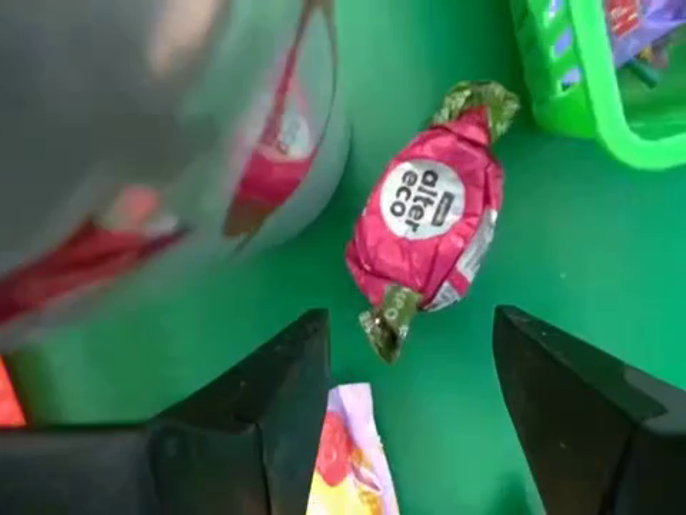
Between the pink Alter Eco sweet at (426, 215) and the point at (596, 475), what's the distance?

0.065m

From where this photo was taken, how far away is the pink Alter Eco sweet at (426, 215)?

I'd say 0.113m.

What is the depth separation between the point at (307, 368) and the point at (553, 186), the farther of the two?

Roughly 0.045m.

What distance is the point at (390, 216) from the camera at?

0.114m.

